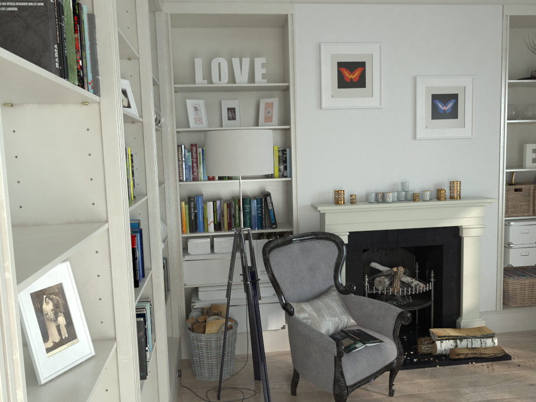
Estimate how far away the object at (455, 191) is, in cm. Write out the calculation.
Endpoints: (455, 180), (455, 199)
Physical size ≈ 14.9 cm
Size in the image = 199 - 180 = 19 px
Focal length ≈ 460 px
Depth = focal length · physical size / size in the image = 460 · 14.9 / 19 = 360.7 cm
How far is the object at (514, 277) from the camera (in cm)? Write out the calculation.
Endpoints: (514, 268), (514, 306)
Physical size ≈ 33.3 cm
Size in the image = 306 - 268 = 38 px
Depth = focal length · physical size / size in the image = 460 · 33.3 / 38 = 403.1 cm
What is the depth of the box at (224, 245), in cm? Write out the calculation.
Endpoints: (213, 244), (232, 244)
Physical size ≈ 15.8 cm
Size in the image = 232 - 213 = 19 px
Depth = focal length · physical size / size in the image = 460 · 15.8 / 19 = 382.5 cm
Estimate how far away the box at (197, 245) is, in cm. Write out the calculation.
Endpoints: (187, 246), (210, 246)
Physical size ≈ 18.5 cm
Size in the image = 210 - 187 = 23 px
Depth = focal length · physical size / size in the image = 460 · 18.5 / 23 = 370.0 cm
